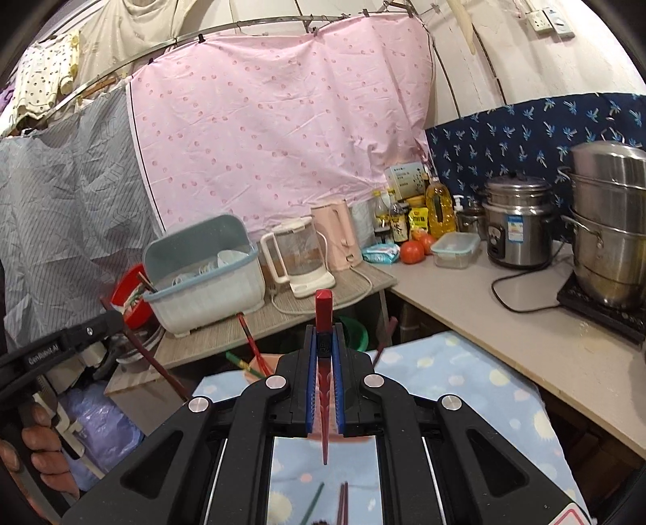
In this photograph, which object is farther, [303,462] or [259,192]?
[259,192]

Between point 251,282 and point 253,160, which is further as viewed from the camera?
point 253,160

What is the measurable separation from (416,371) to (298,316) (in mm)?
357

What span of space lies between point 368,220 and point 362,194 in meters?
0.120

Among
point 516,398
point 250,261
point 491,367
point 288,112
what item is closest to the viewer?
point 516,398

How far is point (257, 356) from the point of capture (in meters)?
0.403

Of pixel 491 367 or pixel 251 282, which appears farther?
pixel 251 282

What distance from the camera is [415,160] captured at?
1.145 m

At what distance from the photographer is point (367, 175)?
108.7cm

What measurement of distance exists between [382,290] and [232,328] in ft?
1.605

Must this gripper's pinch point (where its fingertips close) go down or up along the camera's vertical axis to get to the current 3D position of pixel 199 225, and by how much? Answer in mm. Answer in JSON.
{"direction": "up", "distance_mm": 194}

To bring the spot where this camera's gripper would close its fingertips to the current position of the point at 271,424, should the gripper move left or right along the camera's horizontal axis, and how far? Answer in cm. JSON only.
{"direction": "left", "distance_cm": 1.6}

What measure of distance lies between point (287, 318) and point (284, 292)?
188 millimetres

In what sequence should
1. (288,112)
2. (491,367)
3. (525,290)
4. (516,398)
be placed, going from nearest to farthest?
(516,398) → (491,367) → (525,290) → (288,112)

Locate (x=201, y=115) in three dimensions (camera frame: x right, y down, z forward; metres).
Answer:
(-0.474, -0.602, 0.739)

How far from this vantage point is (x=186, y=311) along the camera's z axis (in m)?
0.681

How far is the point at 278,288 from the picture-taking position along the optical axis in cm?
87.0

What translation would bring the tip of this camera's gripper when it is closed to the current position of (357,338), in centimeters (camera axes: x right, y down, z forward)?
(12.1, 21.3, 78.3)

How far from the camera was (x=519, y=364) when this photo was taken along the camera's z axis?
33.0 centimetres

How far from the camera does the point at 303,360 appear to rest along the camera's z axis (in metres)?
0.090

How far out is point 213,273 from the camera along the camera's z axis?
665mm

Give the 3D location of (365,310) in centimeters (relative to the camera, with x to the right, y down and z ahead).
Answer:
(15.8, 14.9, 94.7)

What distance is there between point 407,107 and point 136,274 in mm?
1443

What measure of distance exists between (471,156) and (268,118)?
875 millimetres

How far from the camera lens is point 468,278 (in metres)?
0.663

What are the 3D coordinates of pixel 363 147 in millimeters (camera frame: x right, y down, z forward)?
(174, -567, 1032)

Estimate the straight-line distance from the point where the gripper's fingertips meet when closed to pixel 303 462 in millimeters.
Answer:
340
